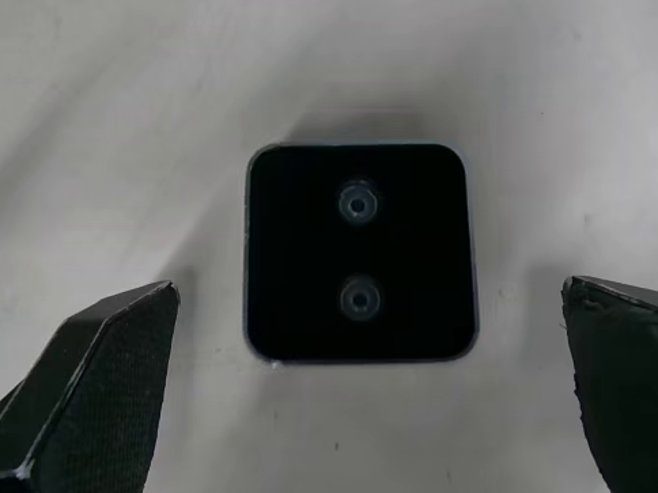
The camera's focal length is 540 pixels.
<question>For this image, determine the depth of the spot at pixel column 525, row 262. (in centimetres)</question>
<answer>11.7 cm</answer>
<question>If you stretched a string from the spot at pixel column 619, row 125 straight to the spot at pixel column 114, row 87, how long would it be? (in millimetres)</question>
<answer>119 mm</answer>
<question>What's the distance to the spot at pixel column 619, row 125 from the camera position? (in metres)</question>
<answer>0.126 m</answer>
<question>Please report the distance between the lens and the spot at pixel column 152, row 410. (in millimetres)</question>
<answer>85 mm</answer>
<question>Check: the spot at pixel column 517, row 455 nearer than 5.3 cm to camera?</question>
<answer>no</answer>
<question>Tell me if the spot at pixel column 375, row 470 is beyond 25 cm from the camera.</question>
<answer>no</answer>
